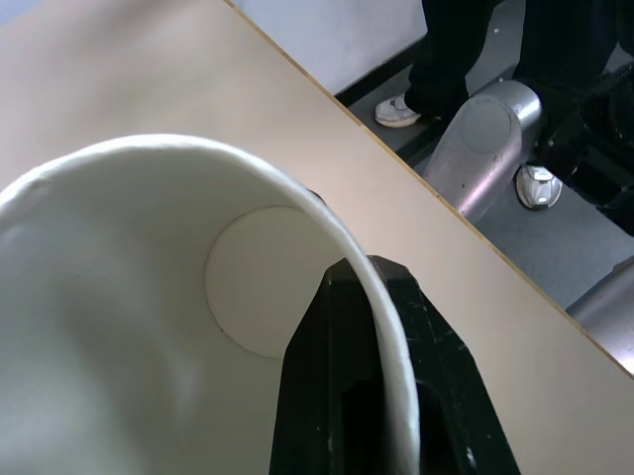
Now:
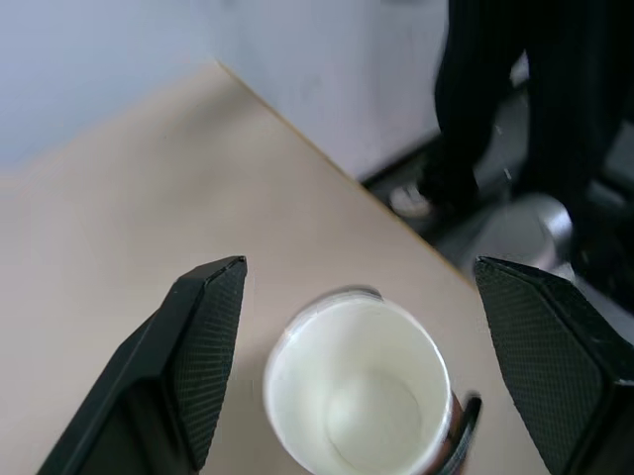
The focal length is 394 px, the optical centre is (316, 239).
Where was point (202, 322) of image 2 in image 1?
on the gripper
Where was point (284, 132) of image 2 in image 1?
[236, 20]
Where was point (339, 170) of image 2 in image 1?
[297, 66]
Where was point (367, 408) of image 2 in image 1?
hidden
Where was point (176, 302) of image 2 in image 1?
on the gripper
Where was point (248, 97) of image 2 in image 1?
out of view
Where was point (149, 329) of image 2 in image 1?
on the gripper
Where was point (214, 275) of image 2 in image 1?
on the gripper
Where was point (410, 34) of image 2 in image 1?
out of view
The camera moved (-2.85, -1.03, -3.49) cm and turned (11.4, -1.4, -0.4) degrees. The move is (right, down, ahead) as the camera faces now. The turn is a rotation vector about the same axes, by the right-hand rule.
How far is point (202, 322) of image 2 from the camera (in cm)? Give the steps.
Same point in image 1: it moves with the camera, so can't triangulate
Depth ≈ 7.0 cm
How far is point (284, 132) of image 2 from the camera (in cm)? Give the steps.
Same point in image 1: (236, 20)
Lens distortion: small
With the camera's turn undone = (236, 20) rotated by (-11.4, 1.4, 0.4) degrees = (253, 114)
Shift in x = 253 - 284 = -31 px
Pixels from centre = 253 - 316 = -63 px
Depth = (focal length × move right - pixels from centre × move ahead) / shift = (394 × (-2.85) - (-63) × (-3.49)) / (-31) = (-1122.9 - 219.87) / (-31) = -1342.77 / (-31) = 43.3 cm
